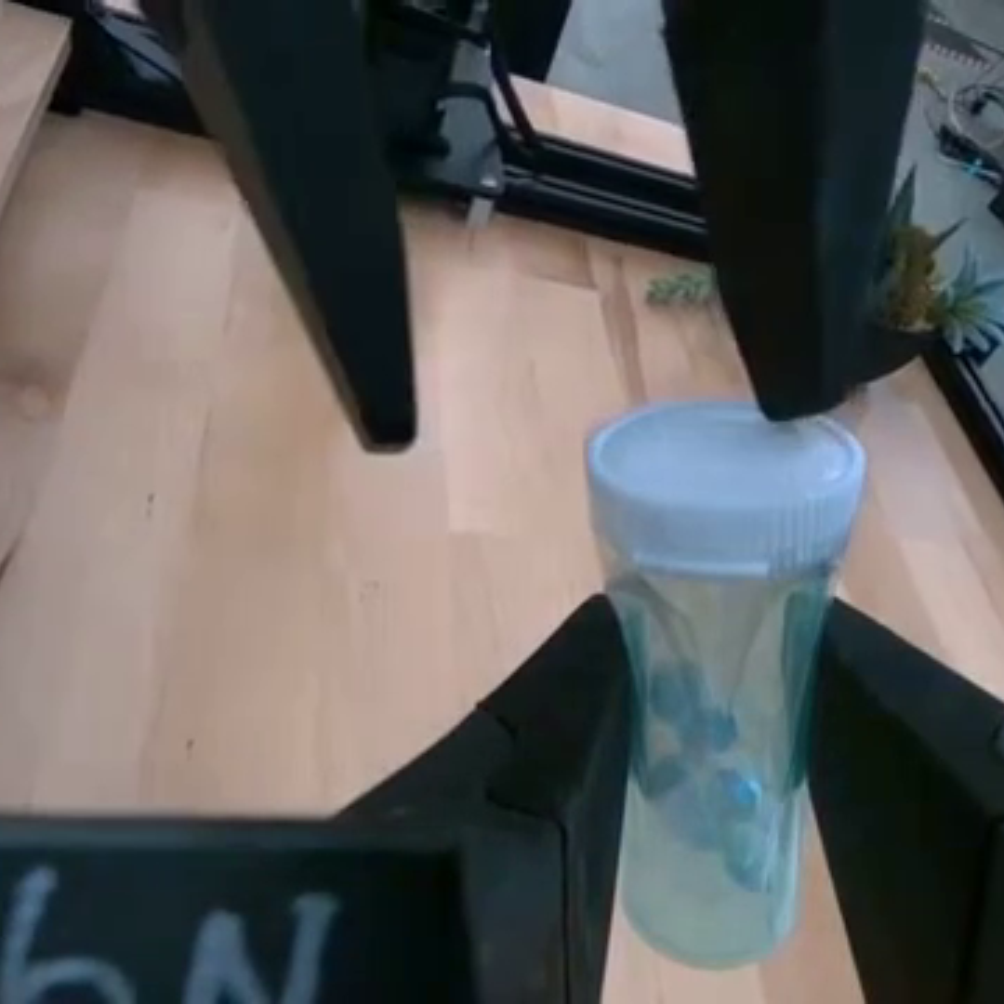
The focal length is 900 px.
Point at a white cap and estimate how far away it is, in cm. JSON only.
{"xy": [723, 486], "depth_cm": 8.2}
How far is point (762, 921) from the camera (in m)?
0.101
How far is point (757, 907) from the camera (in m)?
0.100
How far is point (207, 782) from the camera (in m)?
0.263
